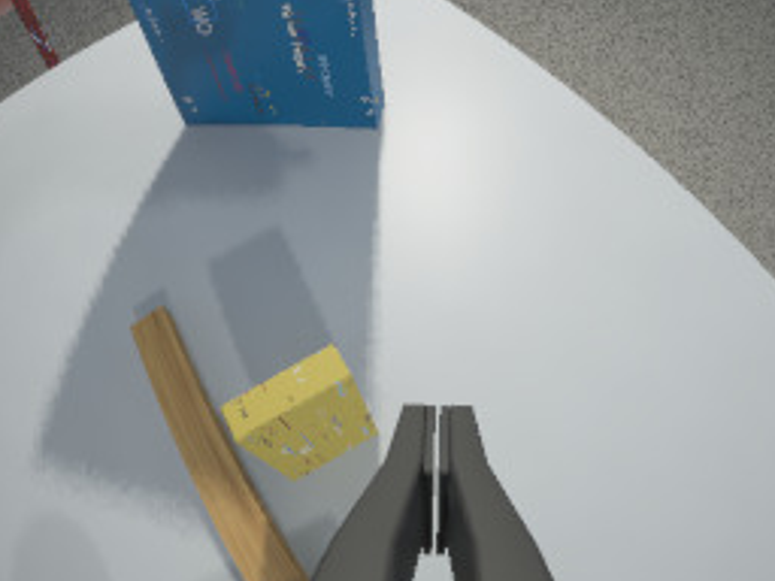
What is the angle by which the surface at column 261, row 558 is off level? About 1°
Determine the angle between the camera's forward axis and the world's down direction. About 31°
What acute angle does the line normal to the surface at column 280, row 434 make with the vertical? About 89°
